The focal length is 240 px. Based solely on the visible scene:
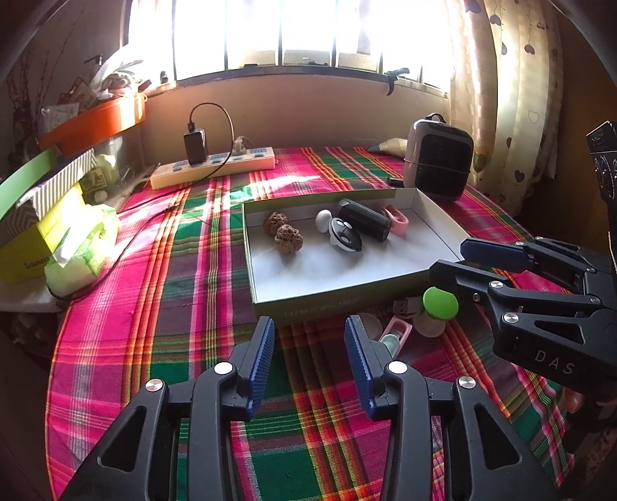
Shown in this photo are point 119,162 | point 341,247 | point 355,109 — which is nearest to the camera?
point 341,247

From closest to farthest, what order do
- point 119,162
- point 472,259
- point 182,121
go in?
point 472,259 → point 119,162 → point 182,121

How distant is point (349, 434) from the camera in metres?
0.123

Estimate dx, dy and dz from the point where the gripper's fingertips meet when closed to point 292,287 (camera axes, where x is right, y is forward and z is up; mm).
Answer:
(-14, 83, 12)

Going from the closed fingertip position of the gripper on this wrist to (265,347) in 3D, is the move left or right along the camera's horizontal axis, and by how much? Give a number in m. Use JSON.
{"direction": "left", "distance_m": 0.018}

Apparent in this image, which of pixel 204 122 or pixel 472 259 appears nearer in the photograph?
pixel 472 259

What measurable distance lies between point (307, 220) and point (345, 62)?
52.5cm

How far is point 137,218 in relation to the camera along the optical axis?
0.302m

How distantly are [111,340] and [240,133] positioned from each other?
55.4 cm

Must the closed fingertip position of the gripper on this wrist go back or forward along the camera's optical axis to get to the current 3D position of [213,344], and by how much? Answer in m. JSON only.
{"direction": "forward", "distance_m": 0.039}

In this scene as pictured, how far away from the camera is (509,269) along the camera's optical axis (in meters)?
0.121

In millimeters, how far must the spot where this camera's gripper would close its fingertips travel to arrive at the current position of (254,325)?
70

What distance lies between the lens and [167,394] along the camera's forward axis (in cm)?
6.2

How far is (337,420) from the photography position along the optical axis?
5.16 inches

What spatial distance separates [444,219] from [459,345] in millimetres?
163

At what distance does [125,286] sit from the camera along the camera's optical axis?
8.08 inches

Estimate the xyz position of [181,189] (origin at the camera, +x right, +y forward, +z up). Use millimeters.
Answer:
(-231, 373, 132)

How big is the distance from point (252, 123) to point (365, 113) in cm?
30.7

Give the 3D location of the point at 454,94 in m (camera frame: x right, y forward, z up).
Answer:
(0.389, 0.422, 0.445)

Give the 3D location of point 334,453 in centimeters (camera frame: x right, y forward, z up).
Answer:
(1.7, 11.4, -12.1)

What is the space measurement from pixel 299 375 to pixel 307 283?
3.43 inches

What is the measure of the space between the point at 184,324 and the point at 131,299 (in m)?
0.079

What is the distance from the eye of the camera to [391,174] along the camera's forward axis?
438 millimetres

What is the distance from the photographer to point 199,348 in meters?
0.165

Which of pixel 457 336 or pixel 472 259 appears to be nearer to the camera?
pixel 472 259

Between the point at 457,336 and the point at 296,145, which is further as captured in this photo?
the point at 296,145

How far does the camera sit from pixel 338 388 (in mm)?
148
